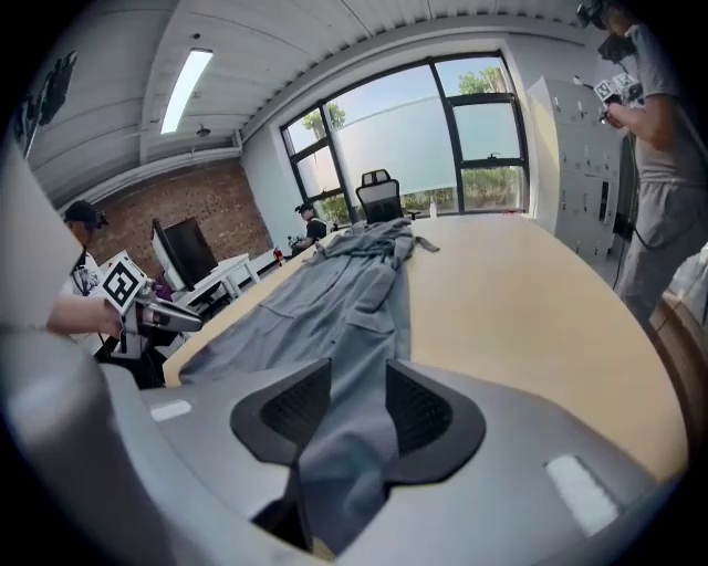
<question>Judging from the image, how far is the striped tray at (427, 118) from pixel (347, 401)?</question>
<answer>This image doesn't seem to have a striped tray in it.</answer>
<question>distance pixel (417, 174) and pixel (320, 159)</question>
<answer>1.58 m</answer>
